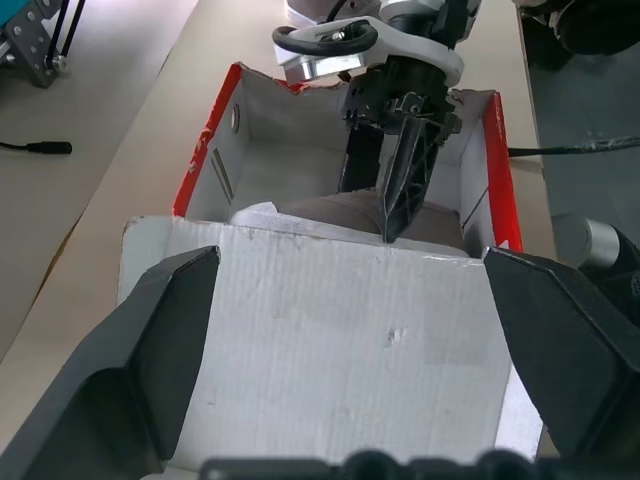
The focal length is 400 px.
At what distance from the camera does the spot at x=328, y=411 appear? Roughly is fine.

That's 193 millimeters.

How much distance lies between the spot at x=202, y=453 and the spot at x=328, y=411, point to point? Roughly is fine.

I get 71 millimeters.

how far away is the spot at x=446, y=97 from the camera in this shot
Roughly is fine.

I'd estimate 273 millimeters.

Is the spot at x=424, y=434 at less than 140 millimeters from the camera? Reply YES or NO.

NO

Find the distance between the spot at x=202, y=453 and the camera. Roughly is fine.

The camera is 202 millimeters from the spot at x=202, y=453.

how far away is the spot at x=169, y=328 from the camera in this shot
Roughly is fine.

Looks like 71 millimeters.

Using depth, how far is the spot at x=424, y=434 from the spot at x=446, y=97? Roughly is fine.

Looks like 215 millimeters.

